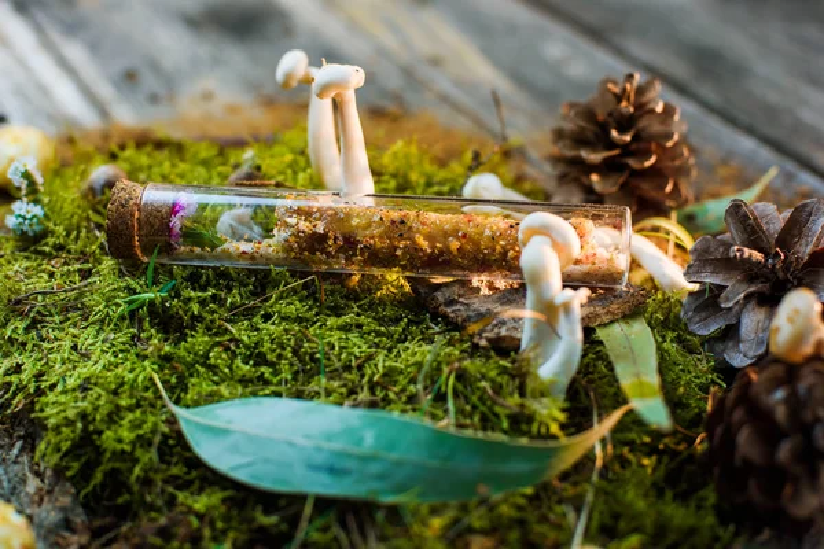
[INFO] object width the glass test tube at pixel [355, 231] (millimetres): 21
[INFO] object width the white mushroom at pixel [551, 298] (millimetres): 15
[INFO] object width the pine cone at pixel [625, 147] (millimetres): 43
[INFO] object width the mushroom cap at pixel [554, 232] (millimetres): 16
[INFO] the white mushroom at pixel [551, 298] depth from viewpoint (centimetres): 29.6
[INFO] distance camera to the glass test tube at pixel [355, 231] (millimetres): 341
